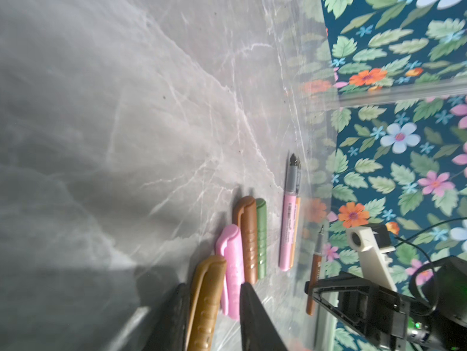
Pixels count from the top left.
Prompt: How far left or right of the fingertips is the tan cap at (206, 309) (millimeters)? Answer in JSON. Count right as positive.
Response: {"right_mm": -3}

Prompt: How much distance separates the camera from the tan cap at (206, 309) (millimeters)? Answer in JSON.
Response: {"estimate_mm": 97}

